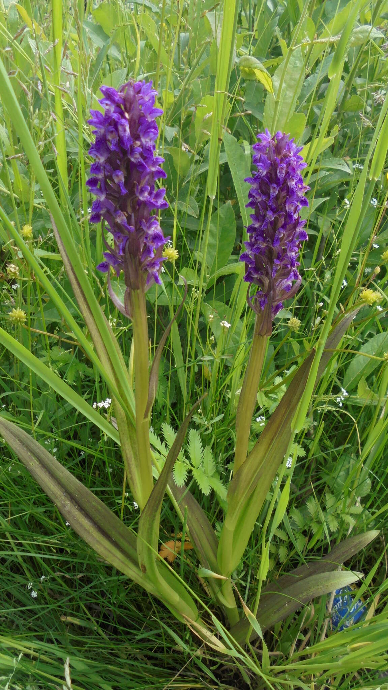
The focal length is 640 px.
### Tell me the actual length of the green flower stem near (141, 391). I need it in cm.
approximately 11.1 cm

### will need to grip the blue plastic wrapper, how wide is it
I need it in cm.
approximately 2.2 cm

### Which lies at a shorter distance from the camera: the broad green weed leaf near (238, 171) or the broad strap-shaped leaf near (151, 535)?
the broad strap-shaped leaf

